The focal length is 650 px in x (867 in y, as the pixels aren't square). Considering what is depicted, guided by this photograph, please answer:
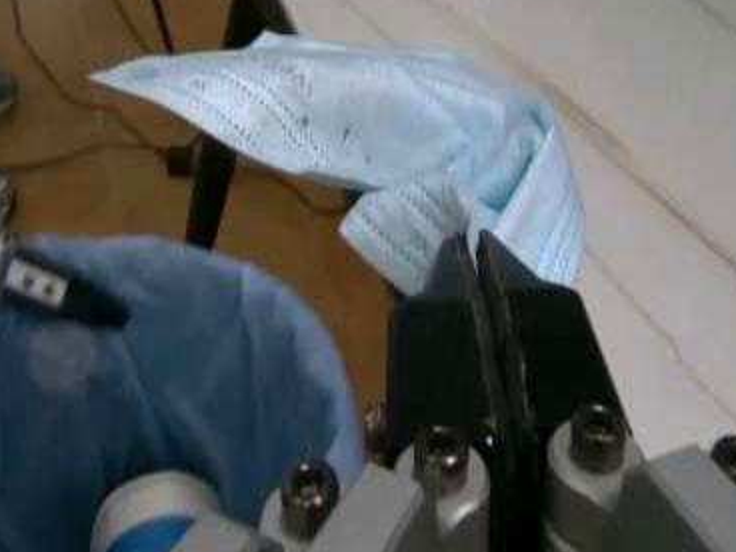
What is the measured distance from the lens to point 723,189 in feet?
1.305

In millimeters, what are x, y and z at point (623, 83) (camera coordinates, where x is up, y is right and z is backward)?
(105, 185, -455)

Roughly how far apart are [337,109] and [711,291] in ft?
0.844

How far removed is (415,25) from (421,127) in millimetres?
291

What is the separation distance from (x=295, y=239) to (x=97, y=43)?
0.729m

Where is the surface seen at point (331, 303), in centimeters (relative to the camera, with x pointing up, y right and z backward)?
(-4.1, -7.6, -136.9)

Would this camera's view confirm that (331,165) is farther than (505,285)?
Yes

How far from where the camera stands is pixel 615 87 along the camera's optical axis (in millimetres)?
448

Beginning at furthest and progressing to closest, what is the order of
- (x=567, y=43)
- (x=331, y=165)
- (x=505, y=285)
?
(x=567, y=43) > (x=331, y=165) > (x=505, y=285)

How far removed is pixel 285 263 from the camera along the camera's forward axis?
4.616 ft

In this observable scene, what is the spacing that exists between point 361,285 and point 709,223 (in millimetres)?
1074

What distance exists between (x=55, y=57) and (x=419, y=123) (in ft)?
5.693

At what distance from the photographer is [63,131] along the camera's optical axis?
149.7 centimetres

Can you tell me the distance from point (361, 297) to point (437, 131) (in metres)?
1.249

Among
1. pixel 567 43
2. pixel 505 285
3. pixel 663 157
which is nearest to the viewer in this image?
pixel 505 285

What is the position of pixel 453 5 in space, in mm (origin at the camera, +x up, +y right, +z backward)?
(149, 63, -466)

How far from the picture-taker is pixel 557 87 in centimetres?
42.7

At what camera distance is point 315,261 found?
56.69 inches

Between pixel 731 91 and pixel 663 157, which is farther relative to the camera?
pixel 731 91

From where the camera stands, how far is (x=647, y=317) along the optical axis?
0.304m

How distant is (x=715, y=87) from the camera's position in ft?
1.616

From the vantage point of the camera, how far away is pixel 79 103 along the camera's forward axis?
5.134 feet
